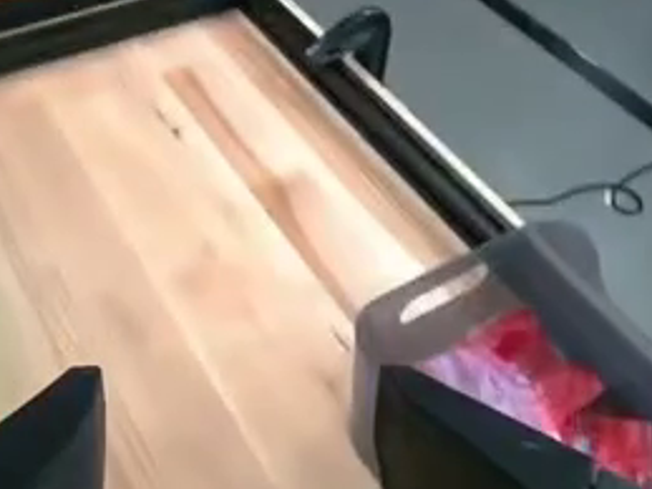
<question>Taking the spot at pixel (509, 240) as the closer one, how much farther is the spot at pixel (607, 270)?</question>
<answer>51.1 inches.</answer>
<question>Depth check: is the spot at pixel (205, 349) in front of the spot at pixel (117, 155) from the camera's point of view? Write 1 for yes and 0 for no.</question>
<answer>1</answer>
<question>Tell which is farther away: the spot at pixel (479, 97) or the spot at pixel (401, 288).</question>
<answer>The spot at pixel (479, 97).</answer>
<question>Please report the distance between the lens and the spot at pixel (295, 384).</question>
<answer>17.1 inches.</answer>
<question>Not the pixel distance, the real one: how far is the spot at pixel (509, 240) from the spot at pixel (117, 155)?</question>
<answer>10.3 inches.</answer>
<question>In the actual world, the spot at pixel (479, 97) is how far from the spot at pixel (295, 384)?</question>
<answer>67.9 inches.</answer>
